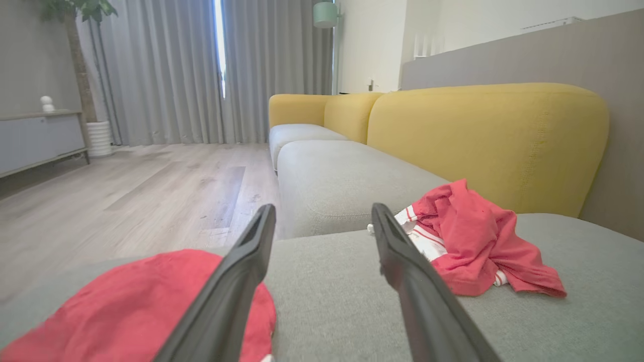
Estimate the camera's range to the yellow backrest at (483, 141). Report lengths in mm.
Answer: 773 mm
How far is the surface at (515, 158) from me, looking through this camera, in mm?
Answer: 677 mm
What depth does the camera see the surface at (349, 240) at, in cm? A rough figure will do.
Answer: 42 cm
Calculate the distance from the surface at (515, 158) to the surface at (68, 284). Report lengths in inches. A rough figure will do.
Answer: 38 in
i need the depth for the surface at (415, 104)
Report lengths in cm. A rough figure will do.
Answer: 115 cm
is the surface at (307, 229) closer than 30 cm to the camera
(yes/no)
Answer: no
